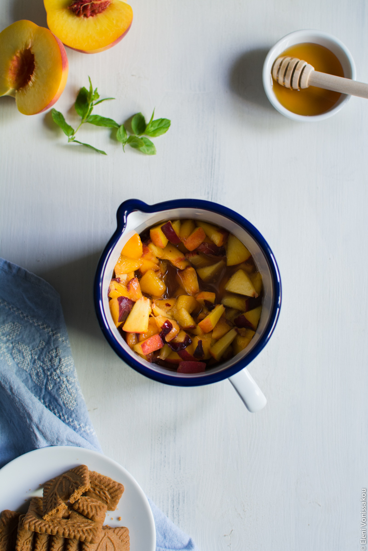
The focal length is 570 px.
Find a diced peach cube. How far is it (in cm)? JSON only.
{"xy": [138, 317], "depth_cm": 43.2}
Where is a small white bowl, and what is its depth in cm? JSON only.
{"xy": [303, 39], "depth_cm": 50.0}
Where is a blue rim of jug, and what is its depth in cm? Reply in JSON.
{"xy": [171, 205], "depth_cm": 41.5}
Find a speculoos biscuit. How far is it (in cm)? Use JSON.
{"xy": [61, 524], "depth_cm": 45.0}
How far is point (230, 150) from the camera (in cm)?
50.7
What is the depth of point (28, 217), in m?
0.50
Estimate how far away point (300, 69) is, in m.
0.48
